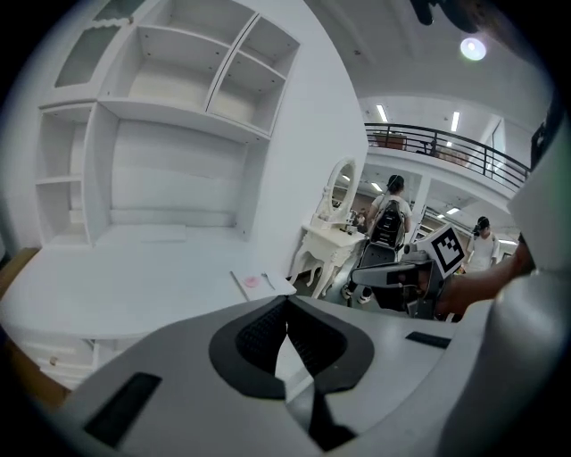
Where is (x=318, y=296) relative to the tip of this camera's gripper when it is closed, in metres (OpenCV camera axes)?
(0.400, 0.734, 1.340)

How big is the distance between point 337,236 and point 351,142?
1.146m

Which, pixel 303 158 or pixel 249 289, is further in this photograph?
pixel 303 158

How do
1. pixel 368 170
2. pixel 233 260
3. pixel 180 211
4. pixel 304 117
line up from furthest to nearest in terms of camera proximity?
1. pixel 368 170
2. pixel 304 117
3. pixel 180 211
4. pixel 233 260

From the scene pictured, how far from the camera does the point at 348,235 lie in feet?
4.762

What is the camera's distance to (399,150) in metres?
2.646

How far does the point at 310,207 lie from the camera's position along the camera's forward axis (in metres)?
1.312

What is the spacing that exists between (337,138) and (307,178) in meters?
0.589

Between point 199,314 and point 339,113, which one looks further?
point 339,113

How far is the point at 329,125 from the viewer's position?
1.031 m

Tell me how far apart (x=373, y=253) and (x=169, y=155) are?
178.9 cm

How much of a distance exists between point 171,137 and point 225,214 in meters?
0.509

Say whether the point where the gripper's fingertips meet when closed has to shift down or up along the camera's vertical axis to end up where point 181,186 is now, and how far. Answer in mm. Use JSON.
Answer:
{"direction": "up", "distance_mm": 272}

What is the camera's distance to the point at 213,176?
2.179 feet

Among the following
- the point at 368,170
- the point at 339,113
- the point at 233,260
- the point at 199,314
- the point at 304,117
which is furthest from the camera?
the point at 368,170

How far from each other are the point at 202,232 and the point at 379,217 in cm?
157.1

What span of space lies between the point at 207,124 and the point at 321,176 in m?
1.056

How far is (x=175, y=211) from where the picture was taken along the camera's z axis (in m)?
0.590

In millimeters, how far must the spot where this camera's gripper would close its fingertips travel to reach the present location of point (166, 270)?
440

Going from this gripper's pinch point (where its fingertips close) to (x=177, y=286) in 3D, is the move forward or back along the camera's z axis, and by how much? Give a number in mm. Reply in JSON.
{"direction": "forward", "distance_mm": 189}

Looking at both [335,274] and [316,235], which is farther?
[335,274]

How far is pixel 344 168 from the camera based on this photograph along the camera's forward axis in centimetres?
146.0

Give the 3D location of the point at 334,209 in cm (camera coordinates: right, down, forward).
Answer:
(64.6, -25.9, 166.6)

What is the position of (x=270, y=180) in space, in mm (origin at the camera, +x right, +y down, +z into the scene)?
(-92, -339, 904)

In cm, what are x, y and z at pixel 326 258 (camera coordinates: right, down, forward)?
(37.2, 25.7, 114.9)

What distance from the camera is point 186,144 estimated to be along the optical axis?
510 mm

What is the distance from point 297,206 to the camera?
46.46 inches
